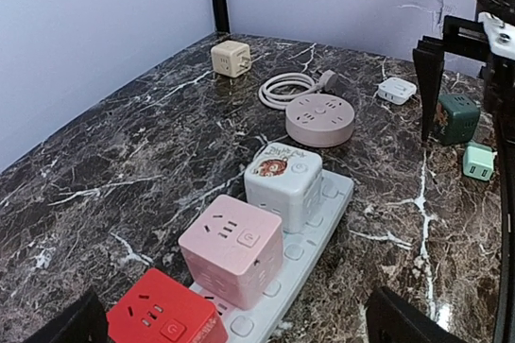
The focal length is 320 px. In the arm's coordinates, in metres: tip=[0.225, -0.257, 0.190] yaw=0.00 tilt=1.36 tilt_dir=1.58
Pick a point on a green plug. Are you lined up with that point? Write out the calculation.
Green plug: at (457, 112)
Where the gripper would land if lowered vertically: below the picture
Offset right in the picture: about 0.296 m
Offset up in the picture: about 0.275 m
Picture right, in the arm's axes = (cos(yaw), sin(yaw)) = (cos(0.00), sin(0.00)) = (1.000, 0.000)
Picture up, in the arm's axes = (-sin(yaw), cos(yaw)) = (0.000, 1.000)
Move = offset right * picture right + offset up * picture up = 0.296 * (1.000, 0.000) + 0.275 * (0.000, 1.000) = (0.296, 0.275) m
Target = tip + move = (0.225, -0.257) + (0.296, 0.275) = (0.521, 0.018) m
Length of the move = sqrt(0.296^2 + 0.275^2) = 0.404 m
Lined up (within 0.02 m)? 0.404 >= 0.02, so no
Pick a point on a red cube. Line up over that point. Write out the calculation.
Red cube: at (161, 322)
Where the gripper would land if lowered vertically: below the picture
Offset right in the picture: about -0.056 m
Offset up in the picture: about 0.034 m
Picture right, in the arm's axes = (cos(yaw), sin(yaw)) = (cos(0.00), sin(0.00)) = (1.000, 0.000)
Picture up, in the arm's axes = (-sin(yaw), cos(yaw)) = (0.000, 1.000)
Move = offset right * picture right + offset up * picture up = -0.056 * (1.000, 0.000) + 0.034 * (0.000, 1.000) = (-0.056, 0.034) m
Target = tip + move = (0.225, -0.257) + (-0.056, 0.034) = (0.169, -0.223) m
Length of the move = sqrt((-0.056)^2 + 0.034^2) = 0.066 m
Lined up before moving (within 0.02 m)? 0.066 >= 0.02, so no
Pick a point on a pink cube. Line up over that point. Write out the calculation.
Pink cube: at (231, 247)
Where the gripper would land if lowered vertically: below the picture
Offset right in the picture: about -0.012 m
Offset up in the picture: about 0.091 m
Picture right, in the arm's axes = (cos(yaw), sin(yaw)) = (cos(0.00), sin(0.00)) = (1.000, 0.000)
Picture up, in the arm's axes = (-sin(yaw), cos(yaw)) = (0.000, 1.000)
Move = offset right * picture right + offset up * picture up = -0.012 * (1.000, 0.000) + 0.091 * (0.000, 1.000) = (-0.012, 0.091) m
Target = tip + move = (0.225, -0.257) + (-0.012, 0.091) = (0.213, -0.166) m
Length of the move = sqrt((-0.012)^2 + 0.091^2) = 0.092 m
Lined up before moving (within 0.02 m)? 0.092 >= 0.02, so no
